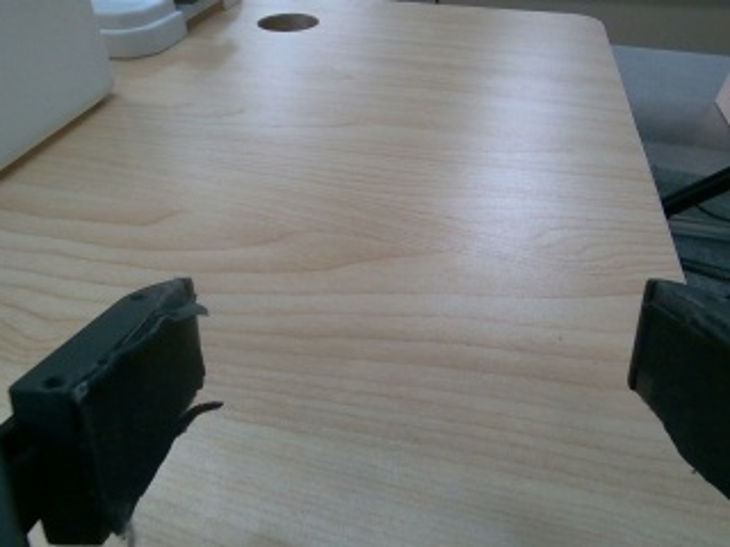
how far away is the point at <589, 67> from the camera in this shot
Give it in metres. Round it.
Around 0.33 m.
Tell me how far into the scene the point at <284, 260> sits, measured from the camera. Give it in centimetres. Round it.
Around 19 cm.
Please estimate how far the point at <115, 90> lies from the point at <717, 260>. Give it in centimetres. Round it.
Around 108 cm.
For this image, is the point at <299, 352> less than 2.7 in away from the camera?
No.
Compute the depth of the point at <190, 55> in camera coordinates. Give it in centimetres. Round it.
Around 35 cm.
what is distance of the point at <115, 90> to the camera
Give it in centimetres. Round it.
Around 31 cm.
